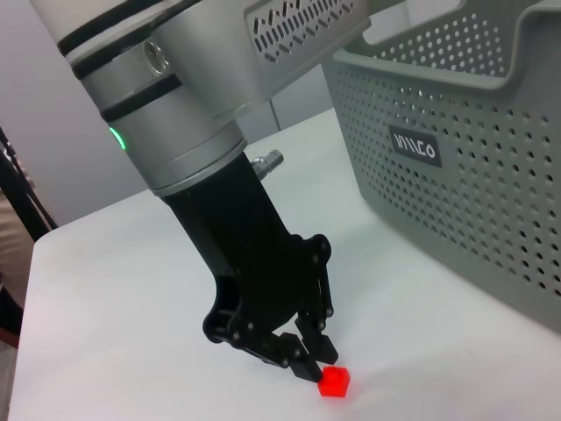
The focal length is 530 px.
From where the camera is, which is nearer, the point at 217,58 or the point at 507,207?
the point at 217,58

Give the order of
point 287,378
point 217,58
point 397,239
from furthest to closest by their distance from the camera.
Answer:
1. point 397,239
2. point 287,378
3. point 217,58

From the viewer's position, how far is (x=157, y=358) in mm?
415

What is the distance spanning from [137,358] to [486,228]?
0.916 feet

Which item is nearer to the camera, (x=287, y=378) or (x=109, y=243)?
(x=287, y=378)

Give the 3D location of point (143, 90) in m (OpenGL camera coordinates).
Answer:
(-0.060, 0.052, -0.225)

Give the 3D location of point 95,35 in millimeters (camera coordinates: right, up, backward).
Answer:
(-76, 72, -216)

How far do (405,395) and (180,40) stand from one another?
9.07 inches

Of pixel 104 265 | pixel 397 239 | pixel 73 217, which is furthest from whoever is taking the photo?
pixel 73 217

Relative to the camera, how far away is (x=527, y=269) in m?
0.30

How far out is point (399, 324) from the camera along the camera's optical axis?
363 millimetres

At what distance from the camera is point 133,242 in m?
0.61

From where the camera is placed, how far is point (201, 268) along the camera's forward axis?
510mm

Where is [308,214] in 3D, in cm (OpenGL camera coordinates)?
(2.2, -0.1, -53.4)

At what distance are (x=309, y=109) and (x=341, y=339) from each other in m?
0.58

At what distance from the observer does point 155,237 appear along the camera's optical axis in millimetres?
601

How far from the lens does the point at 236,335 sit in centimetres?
26.8

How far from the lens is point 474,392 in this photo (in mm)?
299

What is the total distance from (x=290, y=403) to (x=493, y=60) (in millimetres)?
405

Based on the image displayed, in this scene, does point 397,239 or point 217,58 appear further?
point 397,239

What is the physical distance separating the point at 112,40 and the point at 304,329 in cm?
18.6

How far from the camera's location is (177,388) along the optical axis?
37.8 centimetres

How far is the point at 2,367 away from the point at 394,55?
181.4 cm
